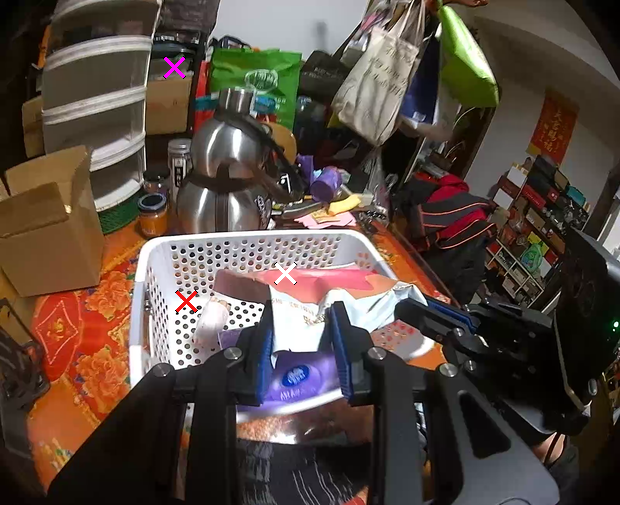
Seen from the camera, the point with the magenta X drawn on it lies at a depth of fifty-three centimetres.
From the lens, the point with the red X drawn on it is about thirty-two centimetres away.
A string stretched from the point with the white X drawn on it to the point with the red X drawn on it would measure twenty-three centimetres.
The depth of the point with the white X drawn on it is eighteen centimetres.
